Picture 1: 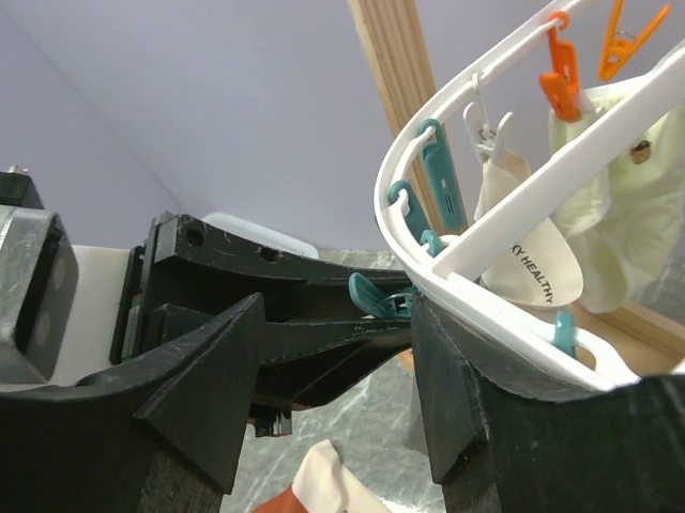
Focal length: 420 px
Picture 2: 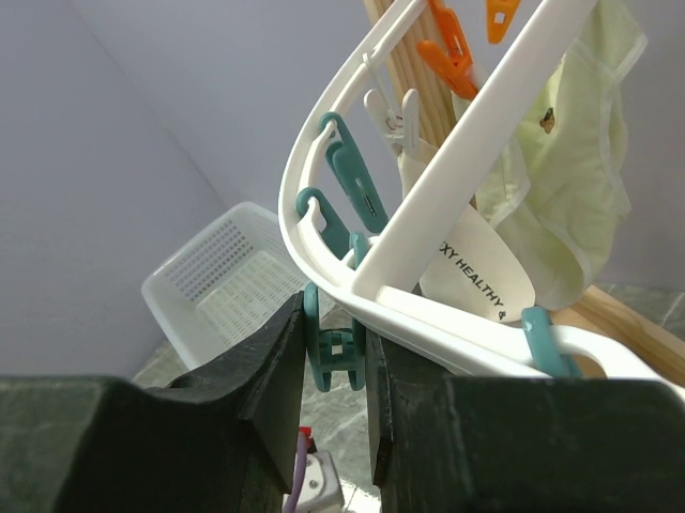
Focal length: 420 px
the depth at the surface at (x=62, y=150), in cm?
67 cm.
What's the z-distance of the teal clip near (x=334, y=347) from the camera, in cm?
14 cm.
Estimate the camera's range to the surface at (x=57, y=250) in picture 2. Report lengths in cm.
67 cm.
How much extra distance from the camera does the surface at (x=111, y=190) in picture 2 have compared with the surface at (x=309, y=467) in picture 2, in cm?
40 cm.
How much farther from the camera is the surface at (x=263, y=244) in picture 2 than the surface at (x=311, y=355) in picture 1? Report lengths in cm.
67 cm.
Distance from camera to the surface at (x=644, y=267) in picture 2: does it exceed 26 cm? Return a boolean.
True
